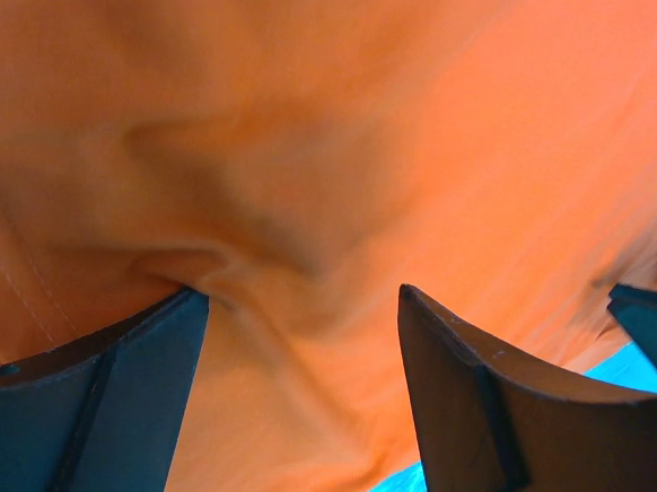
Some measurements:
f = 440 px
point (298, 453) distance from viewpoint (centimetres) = 24.1
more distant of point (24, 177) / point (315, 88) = point (315, 88)
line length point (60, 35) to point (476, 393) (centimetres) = 10.7
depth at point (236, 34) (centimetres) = 10.7
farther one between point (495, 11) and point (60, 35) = point (495, 11)
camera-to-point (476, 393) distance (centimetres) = 7.7
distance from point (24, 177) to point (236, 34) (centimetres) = 6.0
